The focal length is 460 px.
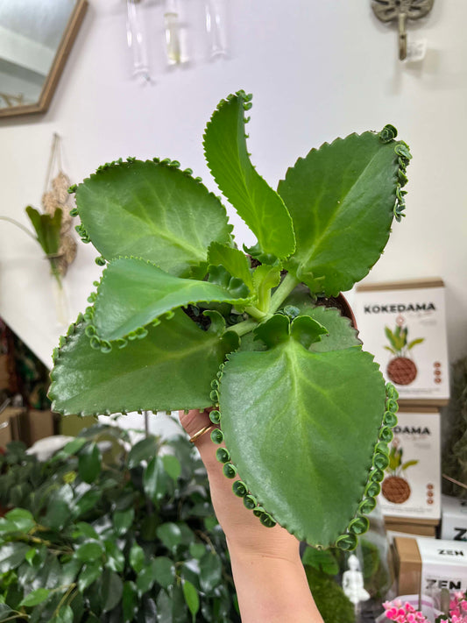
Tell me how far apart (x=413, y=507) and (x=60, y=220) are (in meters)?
1.28

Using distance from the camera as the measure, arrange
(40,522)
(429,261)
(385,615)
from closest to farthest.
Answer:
(385,615)
(40,522)
(429,261)

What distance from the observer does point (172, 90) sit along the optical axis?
4.22 ft

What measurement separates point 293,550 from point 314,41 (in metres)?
1.16

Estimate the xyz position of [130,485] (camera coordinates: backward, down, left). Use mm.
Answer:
(-1130, 424, 249)

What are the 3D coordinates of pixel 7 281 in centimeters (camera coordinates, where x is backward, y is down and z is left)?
(-160, -10, 78)

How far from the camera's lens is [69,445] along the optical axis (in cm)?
103

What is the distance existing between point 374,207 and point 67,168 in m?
1.30

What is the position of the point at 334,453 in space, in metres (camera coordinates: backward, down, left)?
(-0.27, 0.08, -0.06)

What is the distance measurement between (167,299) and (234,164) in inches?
5.7

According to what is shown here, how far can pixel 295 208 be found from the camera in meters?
0.40

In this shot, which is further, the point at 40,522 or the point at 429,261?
the point at 429,261

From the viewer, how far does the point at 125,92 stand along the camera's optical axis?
133 cm

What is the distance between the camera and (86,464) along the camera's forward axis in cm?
104

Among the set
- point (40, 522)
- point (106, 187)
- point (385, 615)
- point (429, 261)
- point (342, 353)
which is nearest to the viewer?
point (342, 353)

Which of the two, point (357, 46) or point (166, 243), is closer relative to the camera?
point (166, 243)

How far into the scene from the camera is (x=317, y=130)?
120cm

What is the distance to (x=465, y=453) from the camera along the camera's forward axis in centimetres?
112

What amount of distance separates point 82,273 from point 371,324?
90cm

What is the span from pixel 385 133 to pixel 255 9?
3.43 ft

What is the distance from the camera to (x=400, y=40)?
1.08m

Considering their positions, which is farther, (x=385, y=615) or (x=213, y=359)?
(x=385, y=615)

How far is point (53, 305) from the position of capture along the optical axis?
1.56m
